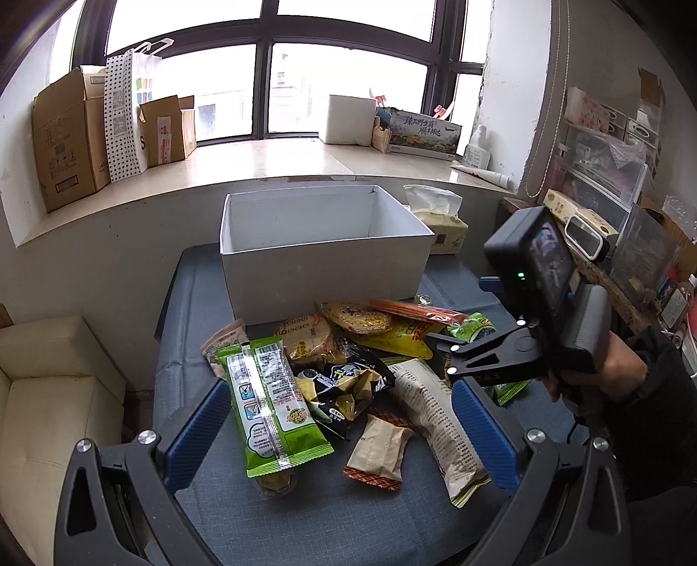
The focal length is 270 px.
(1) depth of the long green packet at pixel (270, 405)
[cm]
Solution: 23.0
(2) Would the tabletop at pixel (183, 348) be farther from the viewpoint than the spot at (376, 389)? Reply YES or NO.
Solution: YES
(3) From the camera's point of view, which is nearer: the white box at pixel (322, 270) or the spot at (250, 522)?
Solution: spot at (250, 522)
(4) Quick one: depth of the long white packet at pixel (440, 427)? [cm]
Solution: 21.9
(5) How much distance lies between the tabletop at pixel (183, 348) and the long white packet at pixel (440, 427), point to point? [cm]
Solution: 32.6
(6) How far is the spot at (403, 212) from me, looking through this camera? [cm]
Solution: 42.3
